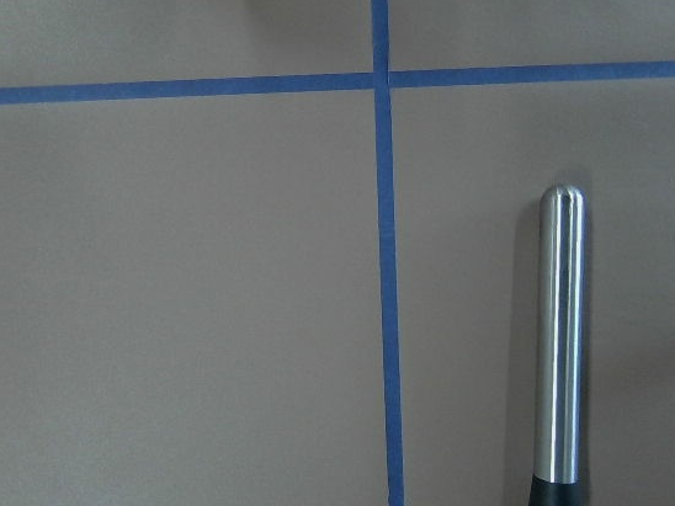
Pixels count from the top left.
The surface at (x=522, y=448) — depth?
Roughly 0.352 meters.

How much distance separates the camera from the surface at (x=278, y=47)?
Roughly 0.347 meters.

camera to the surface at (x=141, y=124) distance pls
Roughly 0.348 meters.

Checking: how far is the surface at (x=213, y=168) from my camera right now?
Roughly 0.348 meters.

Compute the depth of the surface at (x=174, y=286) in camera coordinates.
Roughly 0.350 meters.

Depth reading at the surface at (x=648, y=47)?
Roughly 0.346 meters.

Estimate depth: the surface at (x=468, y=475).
Roughly 0.352 meters.

